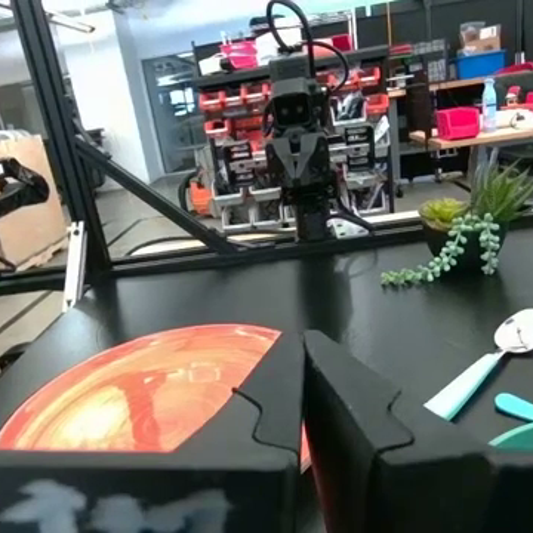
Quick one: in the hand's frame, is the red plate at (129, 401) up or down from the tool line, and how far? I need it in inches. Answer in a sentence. The up/down offset of the red plate at (129, 401) from the tool axis, in the gripper frame, is 8.2 in down.
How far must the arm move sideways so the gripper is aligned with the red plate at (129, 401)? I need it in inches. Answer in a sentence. The TCP must translate sideways to align with the red plate at (129, 401), by 4.9 in left.
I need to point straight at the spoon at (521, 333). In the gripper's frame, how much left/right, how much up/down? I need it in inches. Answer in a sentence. To line the gripper up with the spoon at (521, 333) in its own frame, it should move 9.0 in right and 5.7 in down.
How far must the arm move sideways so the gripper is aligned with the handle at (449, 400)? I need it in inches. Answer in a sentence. The TCP must translate sideways to align with the handle at (449, 400), by 5.4 in right.
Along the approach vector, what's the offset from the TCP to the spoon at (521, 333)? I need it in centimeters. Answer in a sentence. The gripper's remaining advance to be level with the spoon at (521, 333) is 27.4 cm.
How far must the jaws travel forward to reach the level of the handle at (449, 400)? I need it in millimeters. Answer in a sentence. Depth-wise, along the approach, the handle at (449, 400) lies in front of the fingers by 201 mm.
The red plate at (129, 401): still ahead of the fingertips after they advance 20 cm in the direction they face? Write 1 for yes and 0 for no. 1
